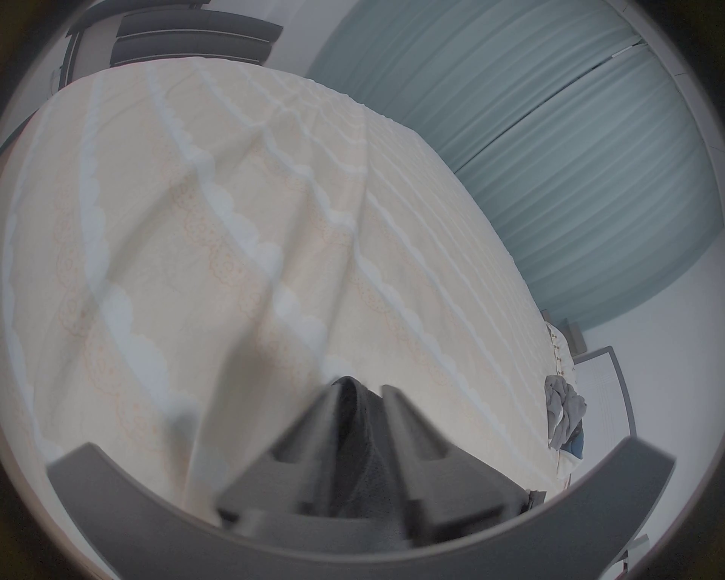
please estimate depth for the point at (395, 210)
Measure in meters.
It's roughly 0.228 m from the lens.
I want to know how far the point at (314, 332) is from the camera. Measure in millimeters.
The depth is 104 mm.
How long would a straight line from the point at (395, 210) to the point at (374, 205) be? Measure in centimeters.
I get 3.9 cm.
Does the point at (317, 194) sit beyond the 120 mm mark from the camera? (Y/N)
Y.
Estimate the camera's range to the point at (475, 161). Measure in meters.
It's 0.995 m away.
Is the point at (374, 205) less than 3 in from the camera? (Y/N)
N.
